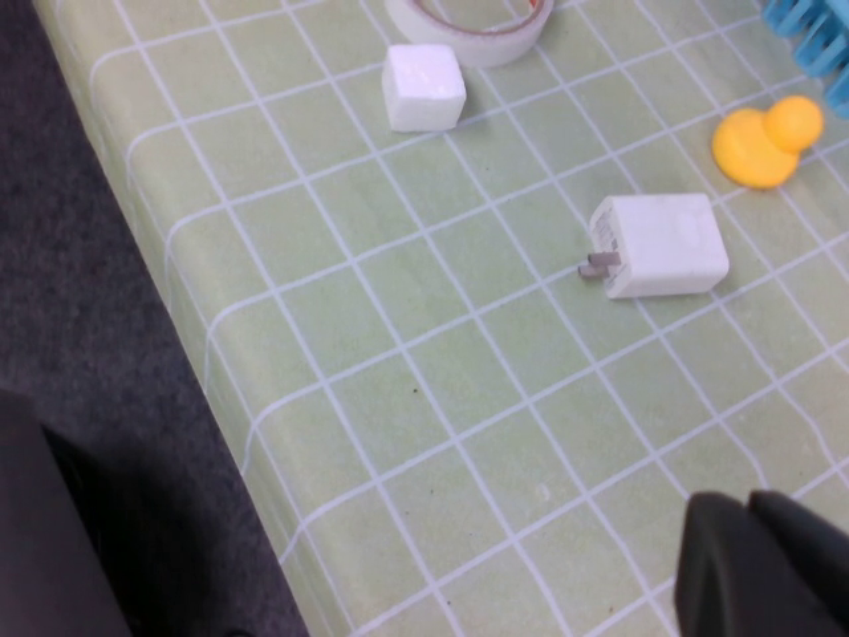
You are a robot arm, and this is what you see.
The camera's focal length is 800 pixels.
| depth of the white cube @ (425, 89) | 38 cm |
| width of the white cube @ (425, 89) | 4 cm |
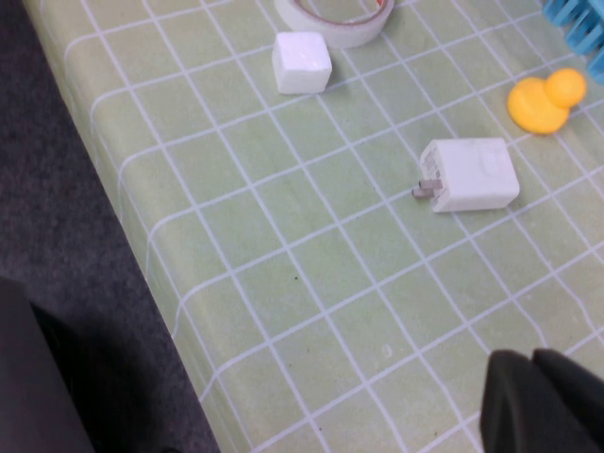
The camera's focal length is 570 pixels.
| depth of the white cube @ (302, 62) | 38 cm |
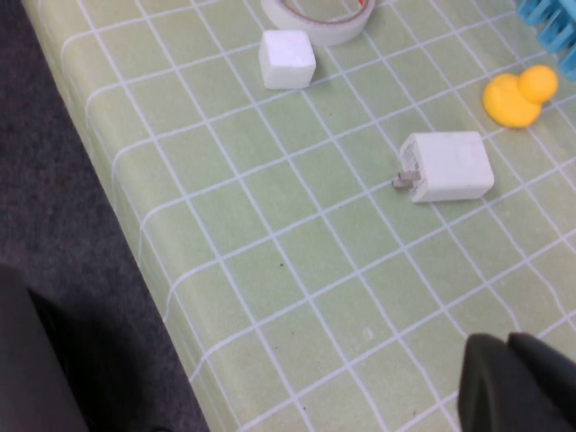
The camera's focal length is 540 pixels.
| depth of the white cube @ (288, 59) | 38 cm |
